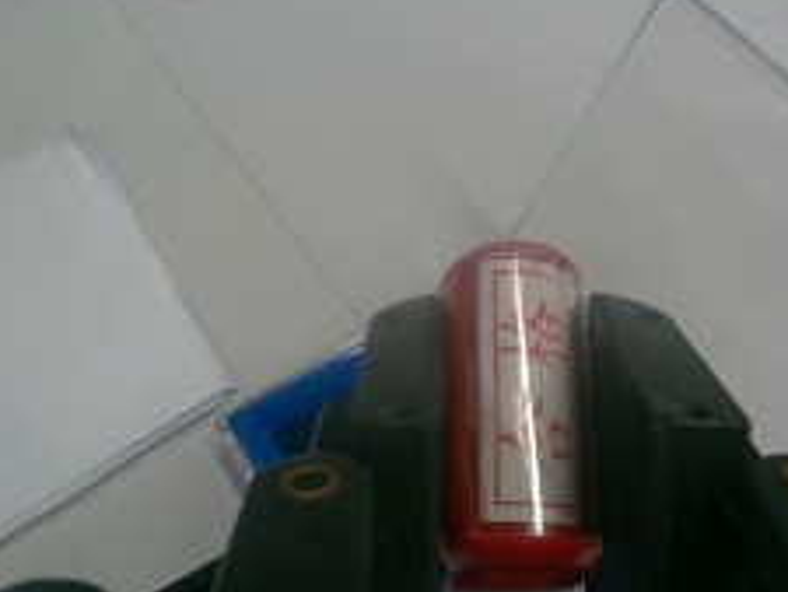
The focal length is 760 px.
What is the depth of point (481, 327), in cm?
9.7
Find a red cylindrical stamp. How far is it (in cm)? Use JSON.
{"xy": [516, 544], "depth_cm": 8.5}
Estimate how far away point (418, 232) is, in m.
0.23
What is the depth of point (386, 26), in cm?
27.3
